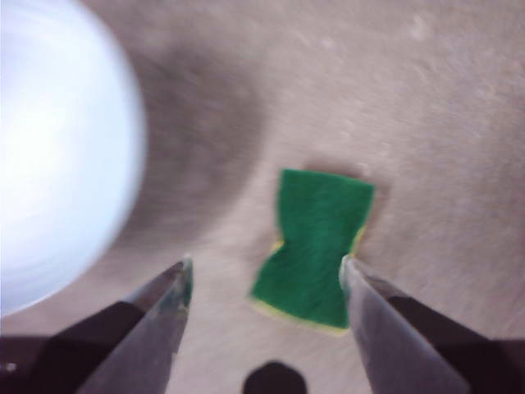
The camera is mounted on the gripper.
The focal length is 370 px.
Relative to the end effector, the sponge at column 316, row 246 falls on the right.
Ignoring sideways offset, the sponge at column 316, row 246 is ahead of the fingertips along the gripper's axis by 4 inches.
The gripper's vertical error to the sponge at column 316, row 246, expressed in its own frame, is 2 inches down.
